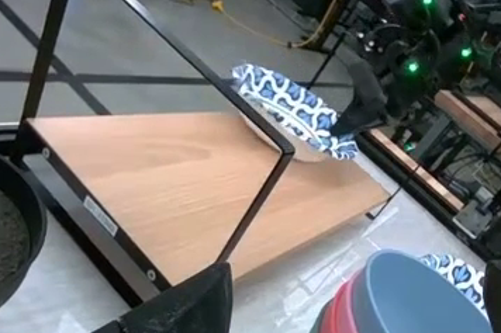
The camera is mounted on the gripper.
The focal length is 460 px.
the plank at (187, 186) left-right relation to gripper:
left
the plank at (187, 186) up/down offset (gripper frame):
5.9 centimeters down
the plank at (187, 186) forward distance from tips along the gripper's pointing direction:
25.9 centimeters
